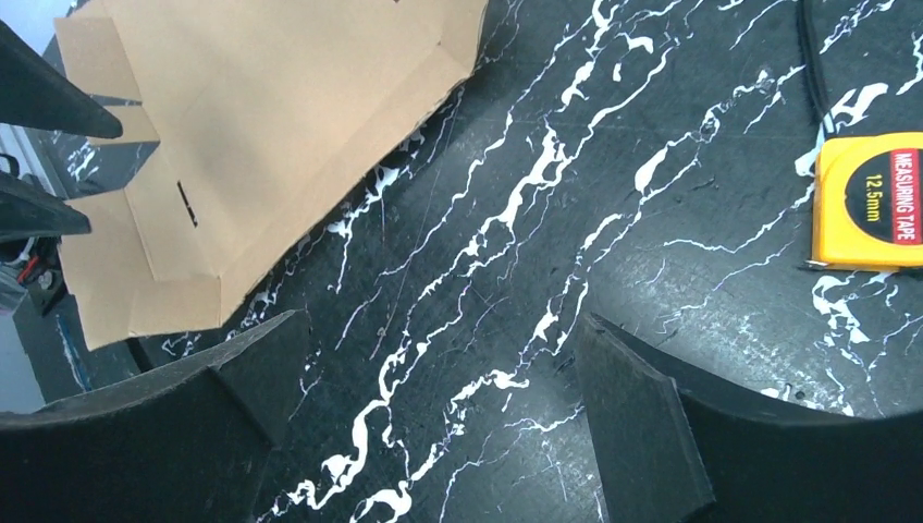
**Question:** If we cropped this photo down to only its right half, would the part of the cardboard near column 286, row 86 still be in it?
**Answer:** no

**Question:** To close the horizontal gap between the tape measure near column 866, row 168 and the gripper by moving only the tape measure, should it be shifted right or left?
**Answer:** left

